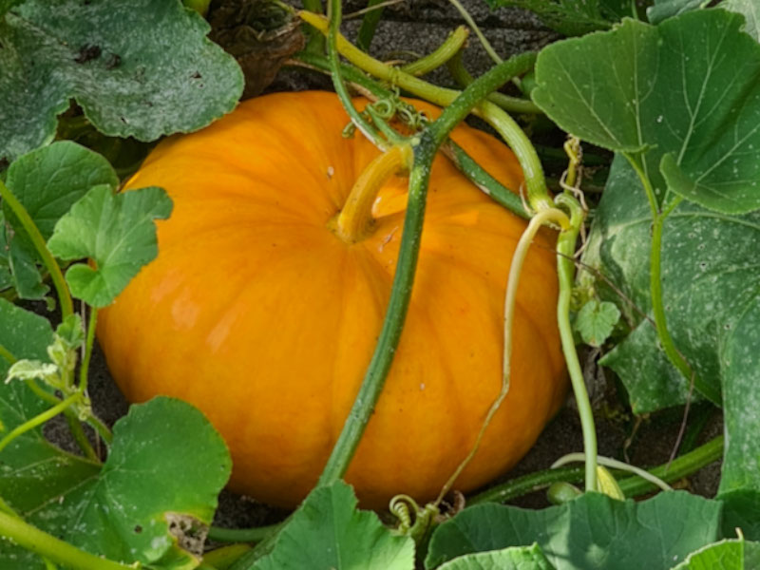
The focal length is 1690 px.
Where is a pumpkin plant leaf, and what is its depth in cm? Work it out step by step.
Position in the image: (108, 239)
Edges: (70, 288), (150, 187)
Size in the image = √((150 − 70)² + (288 − 187)²) = 129 px
Real size ≈ 9.0 cm
Distance from the camera = focal length × real size ÷ size in the image = 1690 × 9.0 ÷ 129 = 117.9 cm
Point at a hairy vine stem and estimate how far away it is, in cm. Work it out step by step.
Position in the image: (566, 334)
Edges: (560, 195), (589, 488)
Size in the image = √((589 − 560)² + (488 − 195)²) = 294 px
Real size ≈ 24.2 cm
Distance from the camera = focal length × real size ÷ size in the image = 1690 × 24.2 ÷ 294 = 139.1 cm
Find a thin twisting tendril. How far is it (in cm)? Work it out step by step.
Position in the image: (509, 322)
Edges: (438, 502), (549, 208)
Size in the image = √((549 − 438)² + (502 − 208)²) = 314 px
Real size ≈ 25.7 cm
Distance from the camera = focal length × real size ÷ size in the image = 1690 × 25.7 ÷ 314 = 138.3 cm
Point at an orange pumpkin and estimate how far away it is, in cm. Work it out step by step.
Position in the image: (326, 309)
Edges: (128, 187), (554, 408)
Size in the image = √((554 − 128)² + (408 − 187)²) = 480 px
Real size ≈ 40.0 cm
Distance from the camera = focal length × real size ÷ size in the image = 1690 × 40.0 ÷ 480 = 140.8 cm
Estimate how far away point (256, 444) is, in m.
1.396
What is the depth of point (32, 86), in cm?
144.4
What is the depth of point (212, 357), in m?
1.377
